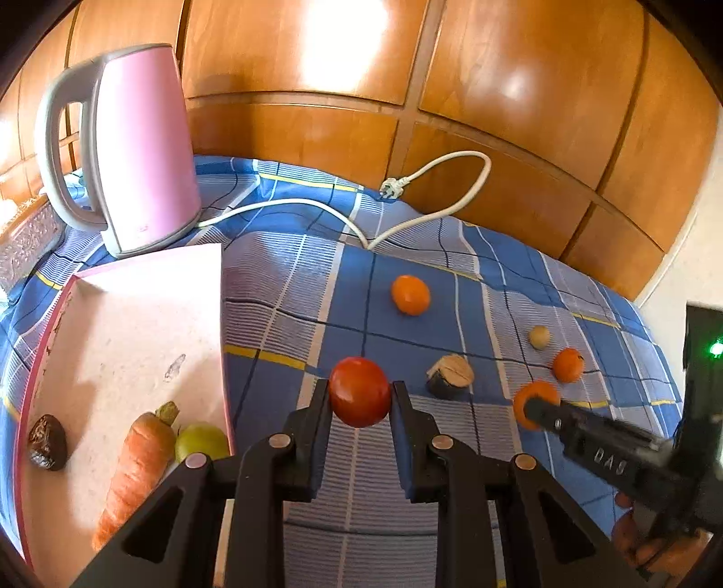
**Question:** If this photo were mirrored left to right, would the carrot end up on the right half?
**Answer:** yes

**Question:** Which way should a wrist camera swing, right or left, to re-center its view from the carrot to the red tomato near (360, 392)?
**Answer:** right

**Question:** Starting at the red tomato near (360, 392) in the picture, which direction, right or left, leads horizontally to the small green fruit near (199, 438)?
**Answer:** left

